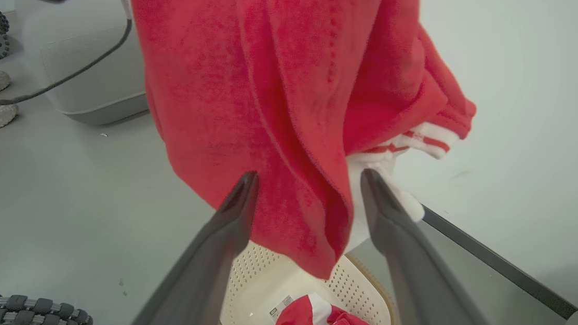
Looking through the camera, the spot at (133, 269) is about 58.2 centimetres away.
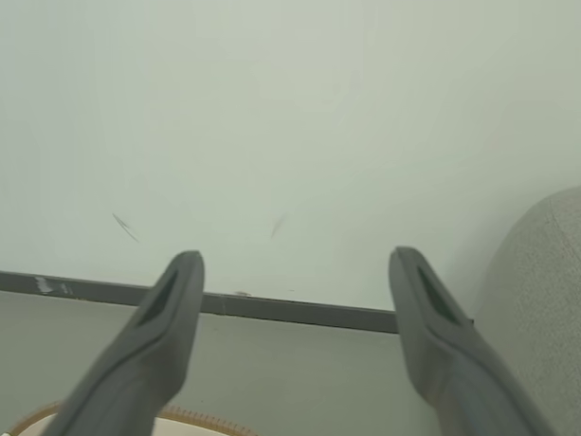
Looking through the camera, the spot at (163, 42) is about 57.9 centimetres away.
